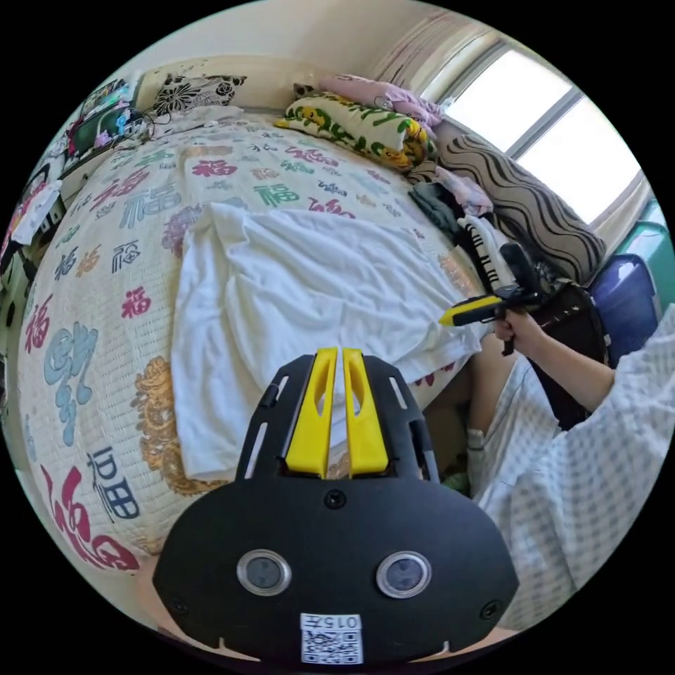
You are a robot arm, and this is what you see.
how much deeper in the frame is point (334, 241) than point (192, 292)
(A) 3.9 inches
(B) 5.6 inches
(B)
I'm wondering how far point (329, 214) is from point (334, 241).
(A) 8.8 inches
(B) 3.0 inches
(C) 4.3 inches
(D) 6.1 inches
(C)
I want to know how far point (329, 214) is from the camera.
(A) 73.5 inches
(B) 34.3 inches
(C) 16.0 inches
(C)
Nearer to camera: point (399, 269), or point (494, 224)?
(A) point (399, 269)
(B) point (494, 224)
(A)
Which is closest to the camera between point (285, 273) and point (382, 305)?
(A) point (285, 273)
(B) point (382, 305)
(A)
